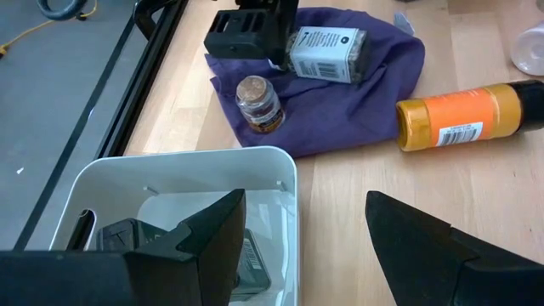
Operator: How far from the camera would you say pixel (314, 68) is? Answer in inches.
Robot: 11.2 in.
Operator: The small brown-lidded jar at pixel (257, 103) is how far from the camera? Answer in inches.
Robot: 10.5 in.
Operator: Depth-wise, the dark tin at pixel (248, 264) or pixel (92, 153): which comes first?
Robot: The dark tin at pixel (248, 264).
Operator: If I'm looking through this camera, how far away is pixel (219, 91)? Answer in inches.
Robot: 13.2 in.
